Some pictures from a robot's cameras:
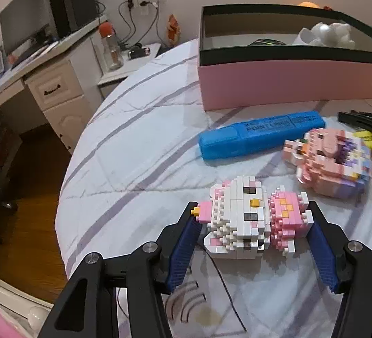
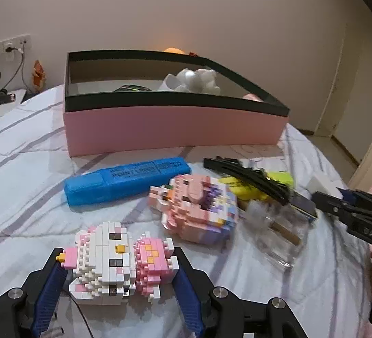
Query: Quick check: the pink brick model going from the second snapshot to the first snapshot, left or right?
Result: Right
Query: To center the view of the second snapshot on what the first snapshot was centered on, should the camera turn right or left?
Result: Left
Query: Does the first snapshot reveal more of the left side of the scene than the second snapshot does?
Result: Yes
